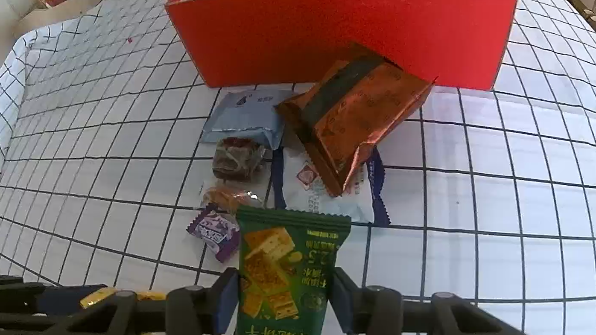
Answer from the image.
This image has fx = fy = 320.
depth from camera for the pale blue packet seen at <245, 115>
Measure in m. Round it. Depth: 0.25 meters.
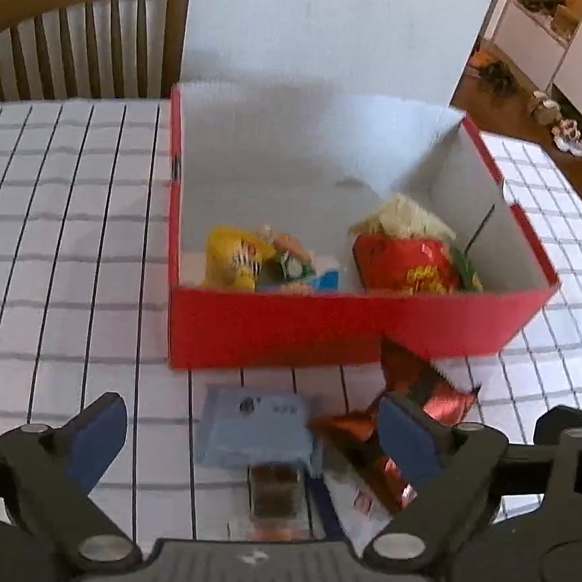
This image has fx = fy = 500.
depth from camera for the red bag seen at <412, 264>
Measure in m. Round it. Depth: 0.37 meters.
